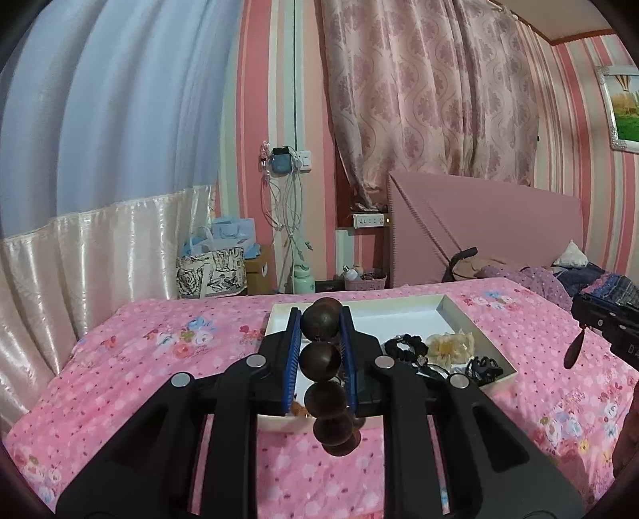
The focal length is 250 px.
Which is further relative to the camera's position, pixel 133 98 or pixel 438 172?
pixel 438 172

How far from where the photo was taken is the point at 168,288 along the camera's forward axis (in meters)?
0.556

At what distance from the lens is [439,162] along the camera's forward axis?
3.470ft

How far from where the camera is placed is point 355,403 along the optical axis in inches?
2.44

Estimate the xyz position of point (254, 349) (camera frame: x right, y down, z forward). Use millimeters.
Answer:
(-99, 145, 352)

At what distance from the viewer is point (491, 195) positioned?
1077 mm

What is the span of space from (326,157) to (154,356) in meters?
0.986

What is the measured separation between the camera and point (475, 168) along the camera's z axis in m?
1.081

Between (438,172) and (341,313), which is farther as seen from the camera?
(438,172)

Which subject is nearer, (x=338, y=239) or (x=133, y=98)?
(x=133, y=98)

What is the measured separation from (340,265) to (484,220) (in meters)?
0.804

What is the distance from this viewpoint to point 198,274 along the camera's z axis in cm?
67.1

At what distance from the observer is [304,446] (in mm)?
198

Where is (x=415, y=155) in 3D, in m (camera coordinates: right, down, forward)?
(0.464, -0.479, 1.065)

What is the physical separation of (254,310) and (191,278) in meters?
0.331

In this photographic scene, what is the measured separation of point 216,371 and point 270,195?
2.907 ft

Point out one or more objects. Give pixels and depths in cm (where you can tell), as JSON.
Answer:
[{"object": "dark wooden bead bracelet", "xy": [322, 359]}, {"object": "pale bracelet", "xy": [451, 345]}, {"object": "white tray", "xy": [451, 310], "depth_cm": 40.2}]

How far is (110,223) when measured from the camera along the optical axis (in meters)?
0.388
